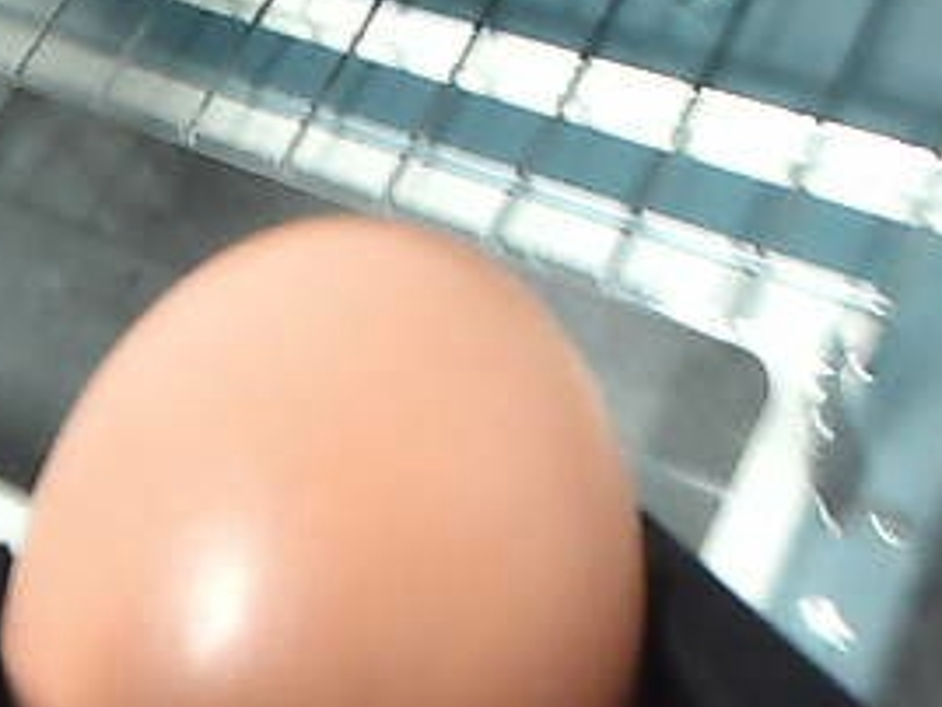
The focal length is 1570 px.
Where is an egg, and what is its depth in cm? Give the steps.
Position in the image: (327, 596)
Endpoints: (5, 628), (639, 628)
Apparent size = 639 - 5 = 634 px
Real size: about 3.9 cm
Depth = focal length * real size / apparent size = 1570 * 3.9 / 634 = 9.7 cm
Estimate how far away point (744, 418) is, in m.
0.336
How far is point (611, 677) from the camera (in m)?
0.096
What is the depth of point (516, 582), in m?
0.092
